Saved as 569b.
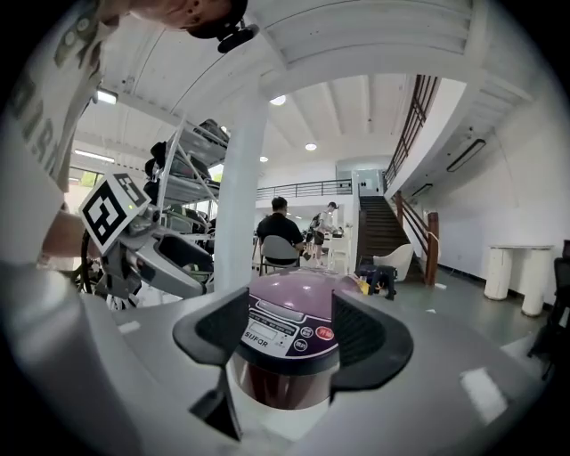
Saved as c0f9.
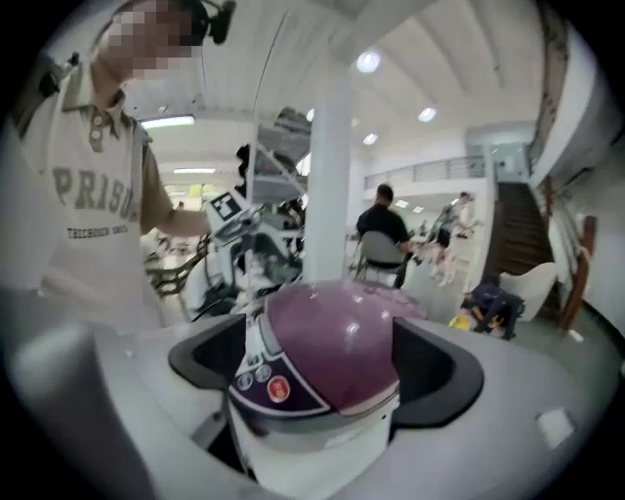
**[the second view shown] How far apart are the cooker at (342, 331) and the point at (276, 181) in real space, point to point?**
112.6 cm.

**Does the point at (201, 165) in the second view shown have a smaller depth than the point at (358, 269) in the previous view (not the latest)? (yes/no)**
No.

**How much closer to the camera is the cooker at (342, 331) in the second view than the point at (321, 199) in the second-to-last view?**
639.0 cm.

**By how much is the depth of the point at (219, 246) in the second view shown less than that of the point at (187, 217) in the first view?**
66.6 cm.

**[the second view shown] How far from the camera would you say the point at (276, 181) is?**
105.4 cm.

